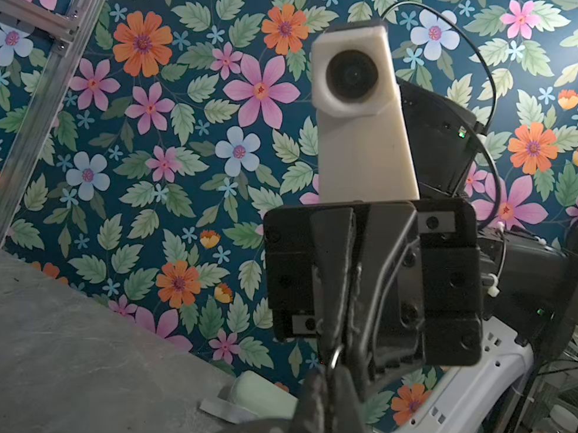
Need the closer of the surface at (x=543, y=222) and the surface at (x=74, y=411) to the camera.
Comparing the surface at (x=543, y=222) with the surface at (x=74, y=411), the nearer to the camera is the surface at (x=74, y=411).
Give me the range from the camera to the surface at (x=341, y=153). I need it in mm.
The surface at (x=341, y=153) appears at a camera distance of 184 millimetres.
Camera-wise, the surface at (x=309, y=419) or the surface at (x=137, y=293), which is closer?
Between the surface at (x=309, y=419) and the surface at (x=137, y=293), the one closer to the camera is the surface at (x=309, y=419).
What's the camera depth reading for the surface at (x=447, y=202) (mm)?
Judging by eye, the surface at (x=447, y=202) is 188 millimetres from the camera.
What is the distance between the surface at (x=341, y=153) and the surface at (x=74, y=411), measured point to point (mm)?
The distance separating the surface at (x=341, y=153) and the surface at (x=74, y=411) is roughly 528 millimetres.
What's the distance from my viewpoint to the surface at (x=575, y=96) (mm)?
The camera is separated from the surface at (x=575, y=96) by 640 millimetres.
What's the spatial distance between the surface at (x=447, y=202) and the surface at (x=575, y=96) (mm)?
The straight-line distance between the surface at (x=447, y=202) and the surface at (x=575, y=96) is 659 millimetres.
